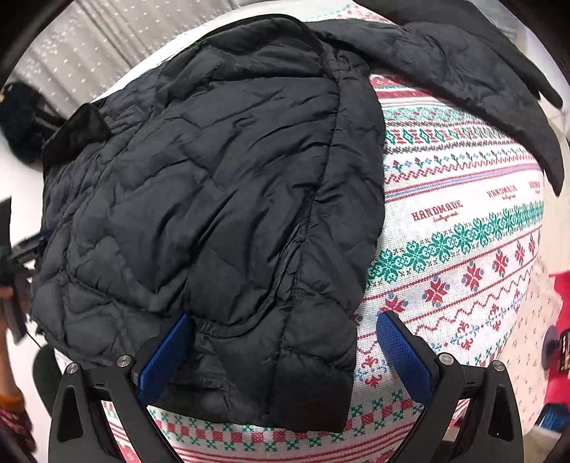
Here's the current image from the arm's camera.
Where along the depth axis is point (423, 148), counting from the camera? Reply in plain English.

I'd say 12.3 cm.

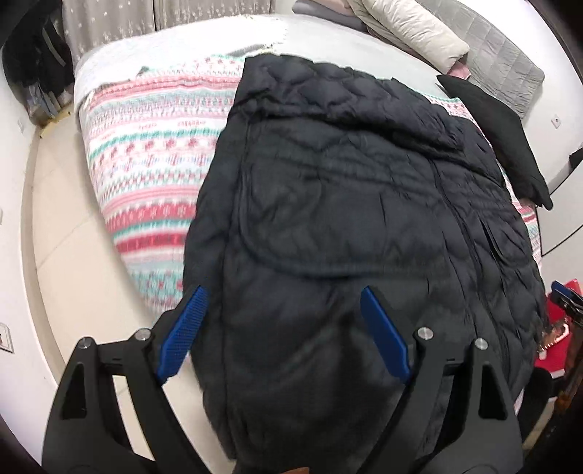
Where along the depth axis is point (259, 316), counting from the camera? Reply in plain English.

I'd say 13.9 cm.

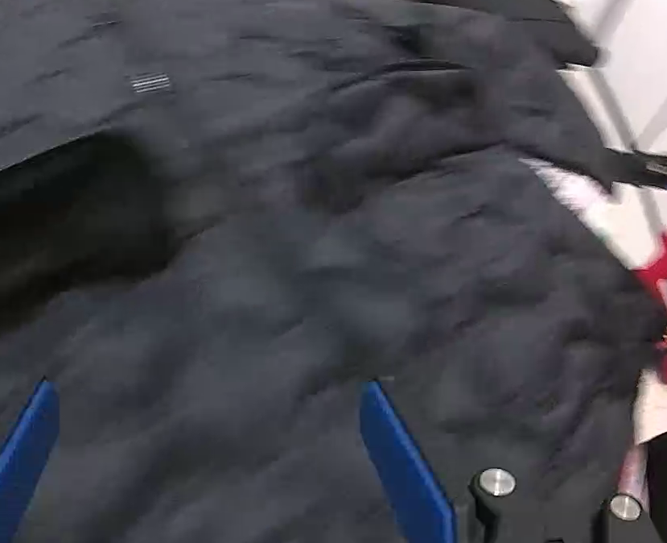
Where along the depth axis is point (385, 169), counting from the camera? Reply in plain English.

I'd say 33.8 cm.

